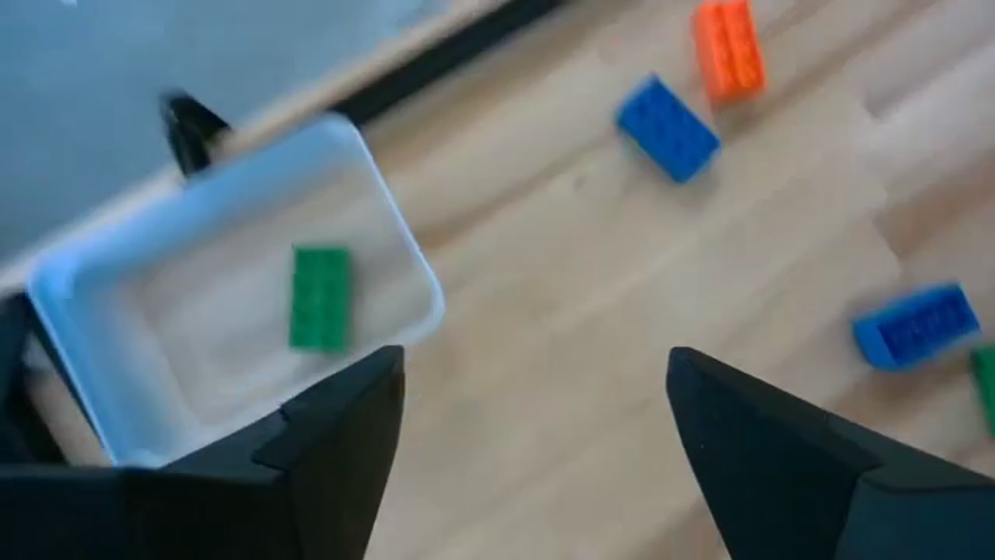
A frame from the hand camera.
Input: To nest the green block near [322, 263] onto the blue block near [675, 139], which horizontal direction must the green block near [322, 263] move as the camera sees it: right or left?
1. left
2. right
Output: 2
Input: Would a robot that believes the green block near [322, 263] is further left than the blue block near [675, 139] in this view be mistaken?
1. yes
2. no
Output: 2
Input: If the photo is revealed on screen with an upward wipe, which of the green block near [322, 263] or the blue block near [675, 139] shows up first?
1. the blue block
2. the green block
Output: 2
